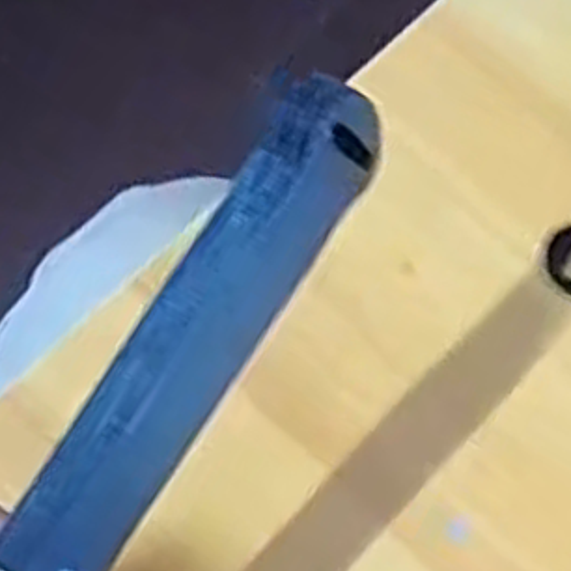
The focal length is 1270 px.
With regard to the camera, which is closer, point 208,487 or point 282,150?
point 282,150

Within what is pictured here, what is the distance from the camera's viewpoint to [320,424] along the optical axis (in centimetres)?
40.4

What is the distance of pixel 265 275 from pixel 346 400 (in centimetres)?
10.4

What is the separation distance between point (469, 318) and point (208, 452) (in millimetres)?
97

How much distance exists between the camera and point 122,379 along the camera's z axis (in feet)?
1.025

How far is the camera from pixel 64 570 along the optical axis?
31.1 cm

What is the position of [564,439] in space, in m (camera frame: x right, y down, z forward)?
(0.090, 0.050, 0.407)

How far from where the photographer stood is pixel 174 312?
31.3 cm

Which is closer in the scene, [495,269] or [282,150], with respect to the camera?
[282,150]

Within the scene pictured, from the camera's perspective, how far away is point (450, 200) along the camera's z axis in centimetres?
42.9

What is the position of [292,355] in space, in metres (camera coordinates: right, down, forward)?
(0.002, 0.022, 0.406)

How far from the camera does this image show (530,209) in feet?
1.412

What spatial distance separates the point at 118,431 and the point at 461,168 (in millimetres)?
175

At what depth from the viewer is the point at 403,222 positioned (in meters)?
0.425

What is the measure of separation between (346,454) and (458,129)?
120 millimetres

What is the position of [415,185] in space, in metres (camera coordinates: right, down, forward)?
(0.044, -0.034, 0.429)

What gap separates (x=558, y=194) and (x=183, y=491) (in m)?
0.162

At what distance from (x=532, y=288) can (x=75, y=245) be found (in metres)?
0.182

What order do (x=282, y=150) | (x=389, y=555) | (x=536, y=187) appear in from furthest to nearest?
(x=536, y=187) > (x=389, y=555) > (x=282, y=150)

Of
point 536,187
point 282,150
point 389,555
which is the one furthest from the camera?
point 536,187

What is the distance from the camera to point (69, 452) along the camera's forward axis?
31.4 centimetres

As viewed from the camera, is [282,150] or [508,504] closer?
[282,150]

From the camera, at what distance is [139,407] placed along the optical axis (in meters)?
0.312
